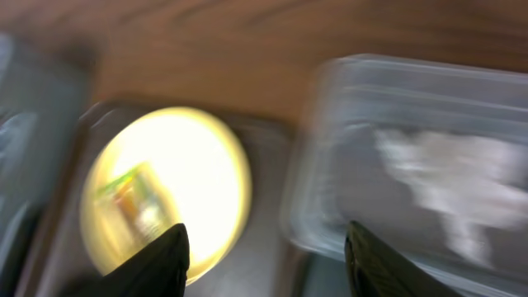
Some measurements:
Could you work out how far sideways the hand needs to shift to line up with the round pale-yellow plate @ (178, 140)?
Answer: Left: 9.6 centimetres.
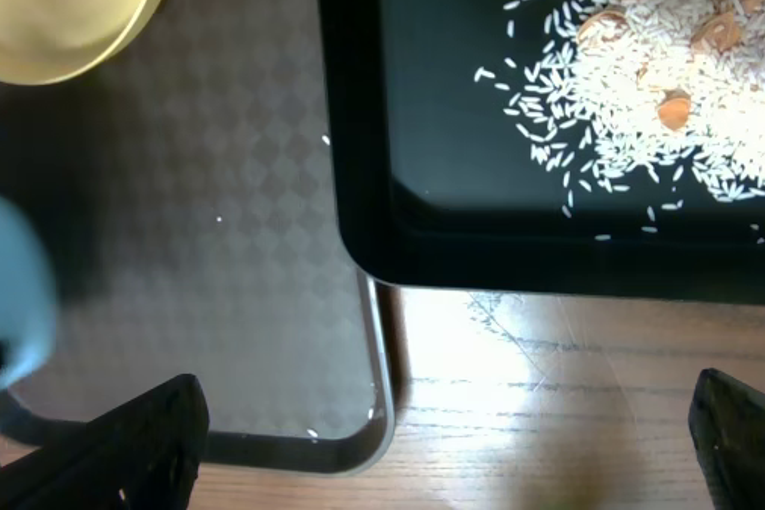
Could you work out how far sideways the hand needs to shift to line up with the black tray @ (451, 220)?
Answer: Right: 0.5 centimetres.
